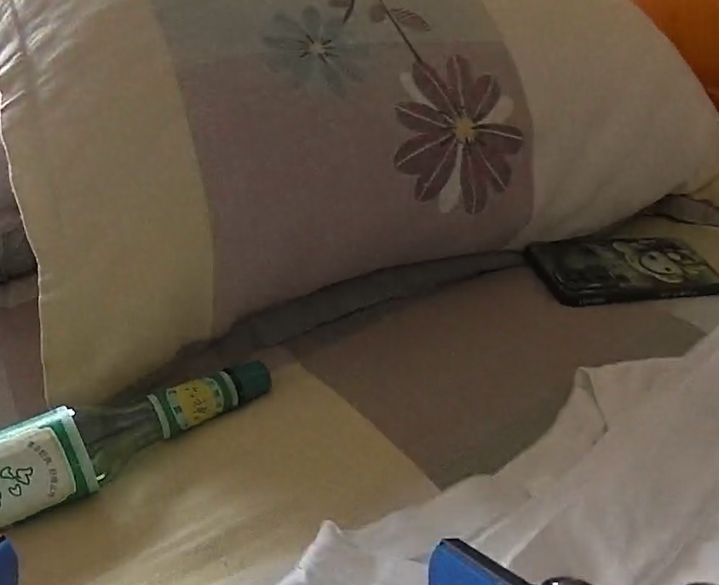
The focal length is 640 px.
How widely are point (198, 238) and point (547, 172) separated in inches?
10.05

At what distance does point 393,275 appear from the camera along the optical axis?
1.423ft

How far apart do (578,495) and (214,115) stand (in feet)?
0.910

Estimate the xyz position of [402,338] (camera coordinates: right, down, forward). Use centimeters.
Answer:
(2.7, 2.9, 40.0)

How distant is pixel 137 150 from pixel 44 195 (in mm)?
64

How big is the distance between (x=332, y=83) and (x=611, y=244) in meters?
0.262

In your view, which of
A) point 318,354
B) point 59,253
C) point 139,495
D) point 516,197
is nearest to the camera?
point 139,495

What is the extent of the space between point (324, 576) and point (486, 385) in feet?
0.516

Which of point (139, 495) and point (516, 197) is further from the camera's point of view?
point (516, 197)

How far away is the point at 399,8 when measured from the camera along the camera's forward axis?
0.414m

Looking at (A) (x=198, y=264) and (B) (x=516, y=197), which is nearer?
(A) (x=198, y=264)

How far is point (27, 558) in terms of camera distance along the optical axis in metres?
0.255

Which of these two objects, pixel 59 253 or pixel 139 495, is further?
pixel 59 253

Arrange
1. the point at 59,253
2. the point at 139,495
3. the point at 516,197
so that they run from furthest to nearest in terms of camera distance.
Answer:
the point at 516,197 > the point at 59,253 > the point at 139,495

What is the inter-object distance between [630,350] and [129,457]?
310 mm

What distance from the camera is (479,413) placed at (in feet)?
1.101

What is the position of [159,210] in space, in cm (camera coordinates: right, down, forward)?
(-10.9, -4.8, 34.1)

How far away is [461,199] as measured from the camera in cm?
41.8

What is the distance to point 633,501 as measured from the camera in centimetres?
27.0

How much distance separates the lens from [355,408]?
1.126 feet

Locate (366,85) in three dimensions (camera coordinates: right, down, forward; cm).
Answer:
(0.9, -12.9, 38.5)

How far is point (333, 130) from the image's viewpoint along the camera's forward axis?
0.374m

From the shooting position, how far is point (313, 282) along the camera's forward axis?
0.398 meters
